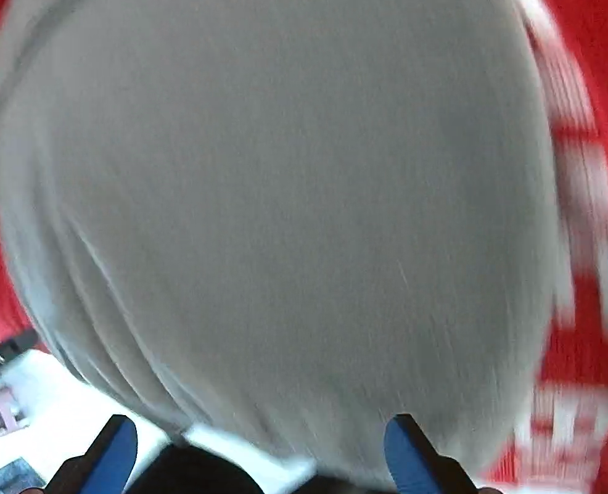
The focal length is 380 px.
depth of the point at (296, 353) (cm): 14.1
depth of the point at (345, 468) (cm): 14.7
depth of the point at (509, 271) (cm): 9.9
